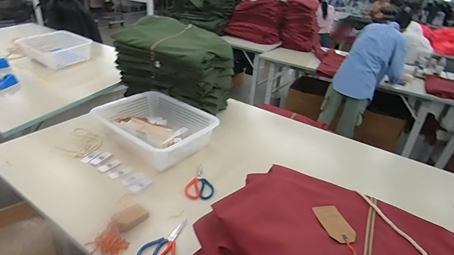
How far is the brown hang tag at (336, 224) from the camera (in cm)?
57.8
